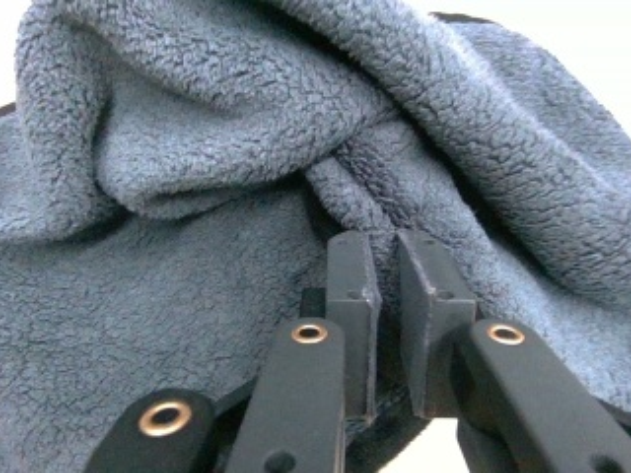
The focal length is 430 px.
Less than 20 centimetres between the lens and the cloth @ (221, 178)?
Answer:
Yep.
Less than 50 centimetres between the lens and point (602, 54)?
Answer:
Yep.
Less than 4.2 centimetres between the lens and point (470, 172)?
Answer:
Nope.
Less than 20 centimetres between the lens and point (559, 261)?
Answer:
Yep.
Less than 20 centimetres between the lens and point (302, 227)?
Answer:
Yep.
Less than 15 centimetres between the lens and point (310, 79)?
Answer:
Yep.
